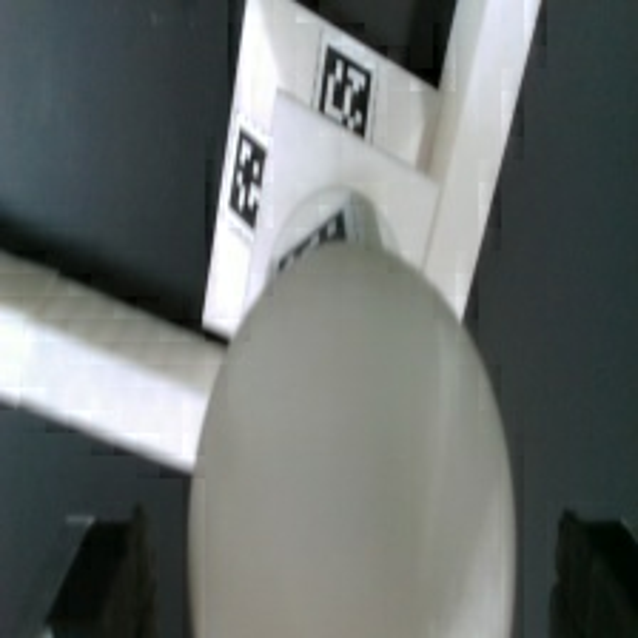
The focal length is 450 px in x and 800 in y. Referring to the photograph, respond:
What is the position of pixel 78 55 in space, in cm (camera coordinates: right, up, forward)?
(-10.0, 5.9, 18.4)

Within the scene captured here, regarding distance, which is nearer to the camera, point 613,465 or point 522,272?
point 522,272

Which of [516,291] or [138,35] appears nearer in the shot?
[138,35]

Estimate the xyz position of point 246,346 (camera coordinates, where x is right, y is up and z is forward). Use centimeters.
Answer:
(-1.4, -0.3, 7.9)

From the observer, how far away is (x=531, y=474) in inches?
9.66

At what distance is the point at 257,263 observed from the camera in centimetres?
14.2

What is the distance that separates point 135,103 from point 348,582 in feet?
0.543

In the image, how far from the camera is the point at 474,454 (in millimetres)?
74

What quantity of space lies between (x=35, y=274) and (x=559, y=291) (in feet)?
0.797

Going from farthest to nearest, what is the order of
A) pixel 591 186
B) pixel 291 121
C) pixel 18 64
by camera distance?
pixel 591 186 → pixel 18 64 → pixel 291 121

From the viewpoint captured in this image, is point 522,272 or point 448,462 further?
point 522,272

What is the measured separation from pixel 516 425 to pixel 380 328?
191 millimetres

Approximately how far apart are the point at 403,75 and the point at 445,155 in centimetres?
2.6

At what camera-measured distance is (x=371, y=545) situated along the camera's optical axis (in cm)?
6.7

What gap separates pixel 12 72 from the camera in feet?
0.600

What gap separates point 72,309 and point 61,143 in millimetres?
40

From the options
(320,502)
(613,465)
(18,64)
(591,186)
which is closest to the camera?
(320,502)

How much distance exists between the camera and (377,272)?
0.080 m

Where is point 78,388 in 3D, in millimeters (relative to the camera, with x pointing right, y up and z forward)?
(-98, -17, 180)

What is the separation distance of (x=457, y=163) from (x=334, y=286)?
0.371ft

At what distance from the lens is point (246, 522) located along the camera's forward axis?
7.0 centimetres

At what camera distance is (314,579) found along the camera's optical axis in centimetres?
6.6

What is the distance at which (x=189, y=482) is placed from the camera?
22.7 centimetres
